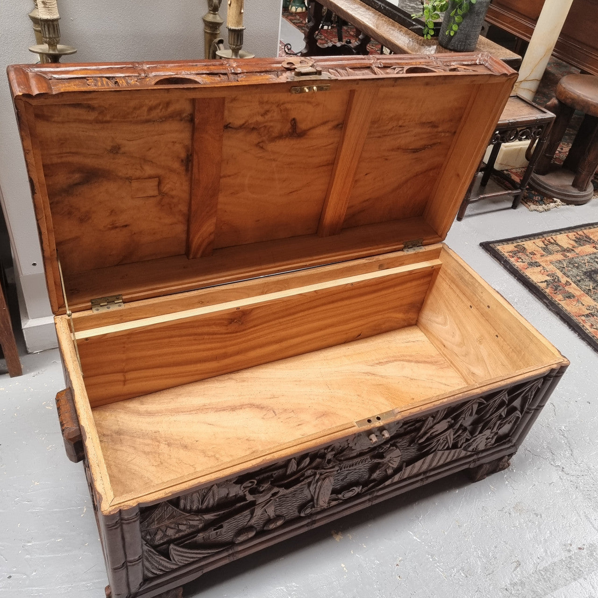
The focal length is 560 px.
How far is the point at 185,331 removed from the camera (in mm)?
1474

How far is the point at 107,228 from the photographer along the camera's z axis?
4.21 feet

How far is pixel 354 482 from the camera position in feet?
4.41

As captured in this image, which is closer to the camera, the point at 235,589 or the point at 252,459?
the point at 252,459

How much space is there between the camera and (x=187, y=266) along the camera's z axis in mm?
1428

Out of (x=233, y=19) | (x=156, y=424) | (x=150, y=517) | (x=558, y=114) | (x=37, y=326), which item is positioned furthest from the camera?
(x=558, y=114)

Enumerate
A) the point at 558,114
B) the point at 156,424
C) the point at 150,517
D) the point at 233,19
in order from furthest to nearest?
the point at 558,114 > the point at 156,424 > the point at 233,19 > the point at 150,517

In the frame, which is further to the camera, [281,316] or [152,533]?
[281,316]

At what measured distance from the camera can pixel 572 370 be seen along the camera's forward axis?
202 cm

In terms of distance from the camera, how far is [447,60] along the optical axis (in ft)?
4.27

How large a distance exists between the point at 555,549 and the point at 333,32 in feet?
13.6

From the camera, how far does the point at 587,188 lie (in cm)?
298

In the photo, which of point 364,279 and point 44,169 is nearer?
point 44,169

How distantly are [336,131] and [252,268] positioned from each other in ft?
1.32

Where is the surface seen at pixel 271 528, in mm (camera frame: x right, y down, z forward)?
(-63, 525, 1290)

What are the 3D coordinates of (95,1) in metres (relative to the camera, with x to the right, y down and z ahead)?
(-0.47, -0.69, 1.31)

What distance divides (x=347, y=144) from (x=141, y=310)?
25.6 inches

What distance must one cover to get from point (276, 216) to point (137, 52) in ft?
1.76

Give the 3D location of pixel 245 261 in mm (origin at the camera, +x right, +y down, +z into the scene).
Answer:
(-142, -97, 1482)

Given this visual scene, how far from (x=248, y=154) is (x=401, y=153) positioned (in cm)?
45

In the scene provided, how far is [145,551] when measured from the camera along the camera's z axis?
1096 millimetres

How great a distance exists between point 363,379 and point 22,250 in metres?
1.07

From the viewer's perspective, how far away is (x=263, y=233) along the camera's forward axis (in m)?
1.52
